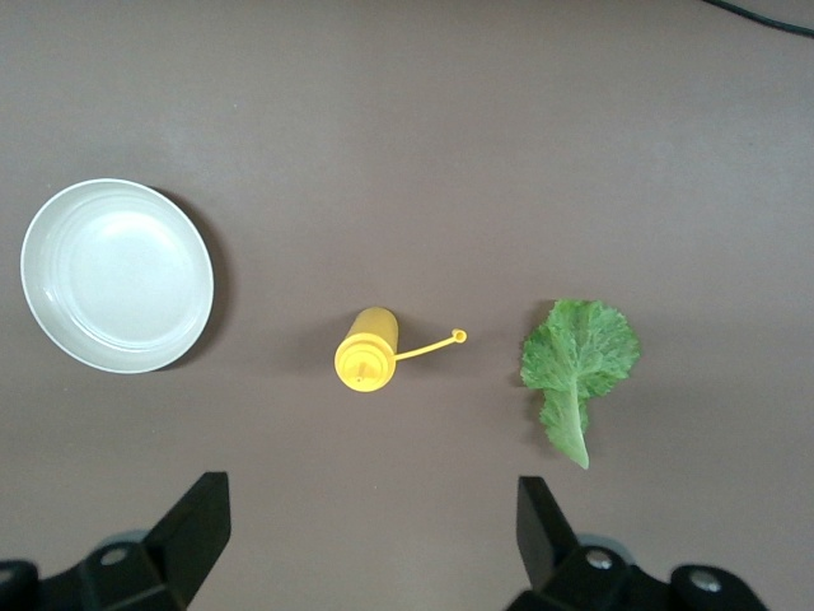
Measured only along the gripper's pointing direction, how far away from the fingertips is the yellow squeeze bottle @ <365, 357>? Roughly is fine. 8 in
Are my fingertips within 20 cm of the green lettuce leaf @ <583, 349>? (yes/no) no
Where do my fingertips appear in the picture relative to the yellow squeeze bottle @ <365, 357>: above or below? below
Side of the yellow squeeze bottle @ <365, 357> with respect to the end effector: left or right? left
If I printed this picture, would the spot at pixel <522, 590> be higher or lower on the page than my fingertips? lower
